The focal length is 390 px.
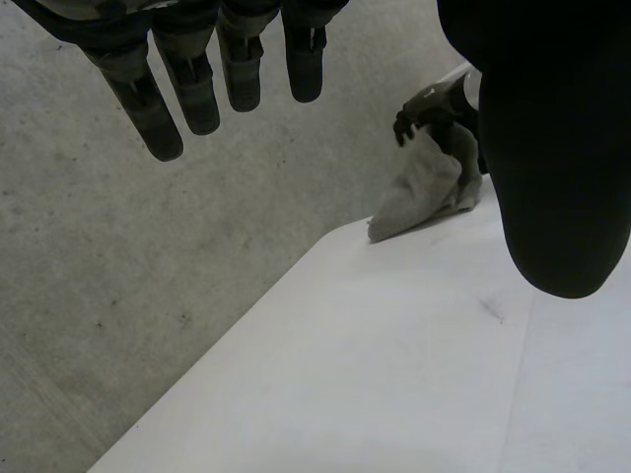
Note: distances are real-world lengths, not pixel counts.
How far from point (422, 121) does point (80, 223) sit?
55.9 cm

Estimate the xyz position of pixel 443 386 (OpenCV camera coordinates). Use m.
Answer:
(0.104, 0.121, 0.316)

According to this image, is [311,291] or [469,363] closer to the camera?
[469,363]

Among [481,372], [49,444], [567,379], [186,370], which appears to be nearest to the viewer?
[567,379]

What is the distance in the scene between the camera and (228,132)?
84.7 cm

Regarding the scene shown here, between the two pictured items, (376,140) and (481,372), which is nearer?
(481,372)

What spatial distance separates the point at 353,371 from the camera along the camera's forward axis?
39.9 cm

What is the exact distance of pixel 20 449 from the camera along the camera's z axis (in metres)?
0.491

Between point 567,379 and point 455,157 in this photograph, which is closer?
point 567,379

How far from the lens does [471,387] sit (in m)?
0.300

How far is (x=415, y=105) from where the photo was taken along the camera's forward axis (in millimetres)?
613

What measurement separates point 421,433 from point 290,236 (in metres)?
0.654

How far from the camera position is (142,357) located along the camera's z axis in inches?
24.34

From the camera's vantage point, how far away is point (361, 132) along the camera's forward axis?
1223 mm

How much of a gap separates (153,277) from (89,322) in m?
0.120

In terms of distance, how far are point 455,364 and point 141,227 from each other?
55.1cm

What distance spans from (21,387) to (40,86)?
1.476ft

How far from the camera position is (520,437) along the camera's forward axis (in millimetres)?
244

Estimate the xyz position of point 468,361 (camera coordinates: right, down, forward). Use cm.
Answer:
(12.9, 10.3, 32.6)

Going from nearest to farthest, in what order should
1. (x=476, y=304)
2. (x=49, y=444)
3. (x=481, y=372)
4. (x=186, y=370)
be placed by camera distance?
(x=481, y=372) < (x=476, y=304) < (x=49, y=444) < (x=186, y=370)

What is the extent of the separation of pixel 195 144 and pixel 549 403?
0.726 m

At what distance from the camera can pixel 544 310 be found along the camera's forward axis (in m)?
0.330

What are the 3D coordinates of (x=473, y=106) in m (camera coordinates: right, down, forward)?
(0.219, -0.185, 0.536)
